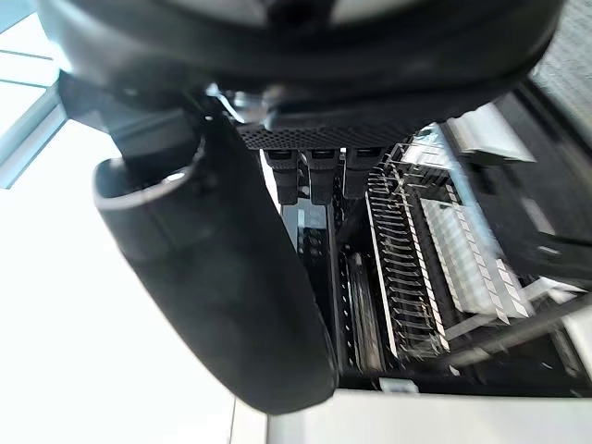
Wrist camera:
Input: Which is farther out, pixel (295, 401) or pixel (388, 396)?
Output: Pixel (388, 396).
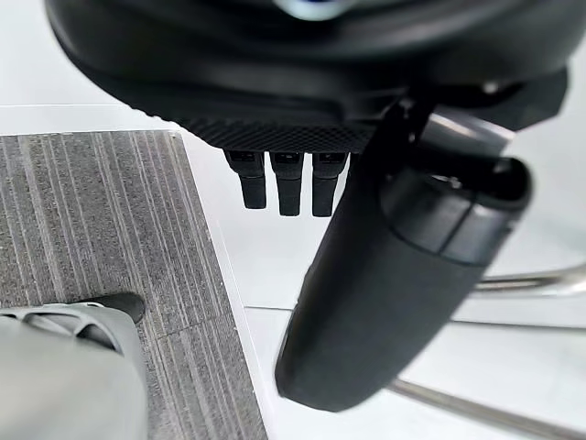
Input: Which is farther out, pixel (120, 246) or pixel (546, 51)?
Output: Pixel (120, 246).
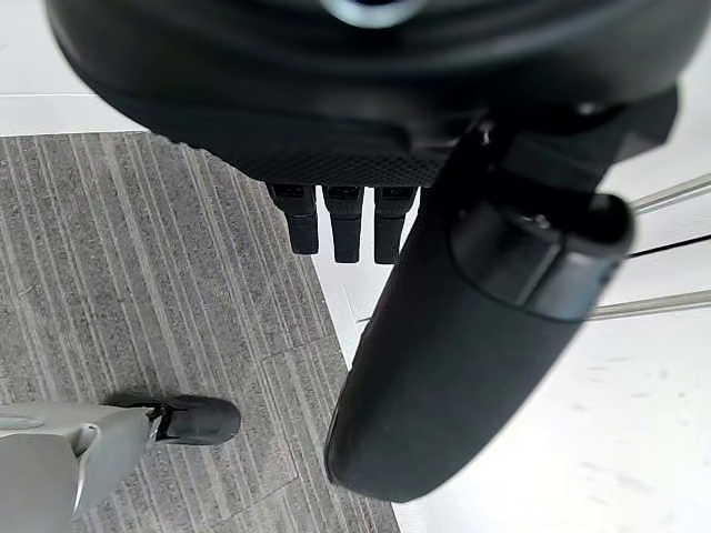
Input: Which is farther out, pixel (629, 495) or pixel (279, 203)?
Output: Pixel (629, 495).
